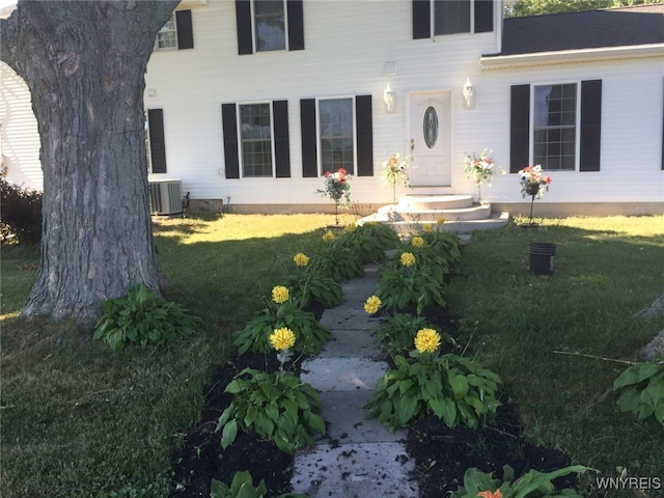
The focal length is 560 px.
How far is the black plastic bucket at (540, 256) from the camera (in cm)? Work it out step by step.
Endpoints: (542, 242), (542, 275)
Physical span ~ 34.1 cm
Span in the image = 275 - 242 = 33 px
Distance = focal length * physical span / span in the image = 560 * 34.1 / 33 = 578.7 cm
